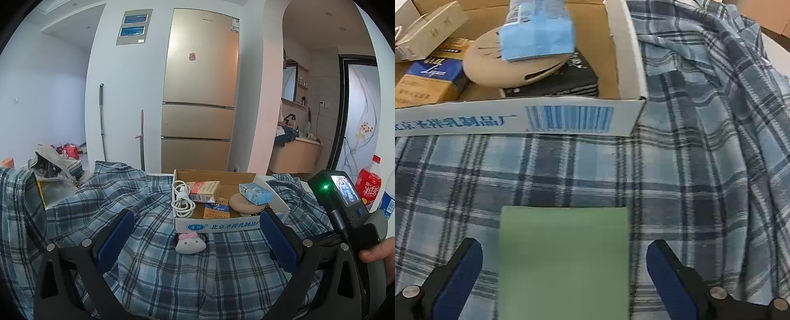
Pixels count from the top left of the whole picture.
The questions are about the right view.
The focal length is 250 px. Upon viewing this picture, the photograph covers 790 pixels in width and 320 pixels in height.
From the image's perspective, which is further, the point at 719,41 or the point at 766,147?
the point at 719,41

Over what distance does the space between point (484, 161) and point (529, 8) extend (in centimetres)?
10.2

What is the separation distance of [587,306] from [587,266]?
0.022 metres

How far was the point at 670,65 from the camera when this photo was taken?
19.8 cm

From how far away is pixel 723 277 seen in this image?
0.117 meters

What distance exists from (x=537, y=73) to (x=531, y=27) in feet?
0.103

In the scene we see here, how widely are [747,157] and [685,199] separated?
0.188 feet

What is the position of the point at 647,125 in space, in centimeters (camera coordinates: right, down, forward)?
(3.9, -2.5, 17.2)

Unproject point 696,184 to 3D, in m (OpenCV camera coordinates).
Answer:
(0.070, 0.015, 0.155)

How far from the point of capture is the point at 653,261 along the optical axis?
4.07 inches

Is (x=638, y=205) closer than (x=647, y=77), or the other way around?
(x=638, y=205)

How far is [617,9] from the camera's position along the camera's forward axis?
0.189 m

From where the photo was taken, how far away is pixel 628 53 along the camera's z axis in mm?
157

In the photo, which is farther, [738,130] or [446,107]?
[738,130]

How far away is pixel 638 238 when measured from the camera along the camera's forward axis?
0.449ft

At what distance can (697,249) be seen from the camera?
134 millimetres

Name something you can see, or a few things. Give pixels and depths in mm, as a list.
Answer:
- blue tissue pack (537,26): 118 mm
- flat green cloth (563,289): 115 mm
- tan round cushion (515,65): 137 mm
- blue plaid shirt (704,164): 161 mm

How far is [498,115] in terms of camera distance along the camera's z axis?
13.6 cm
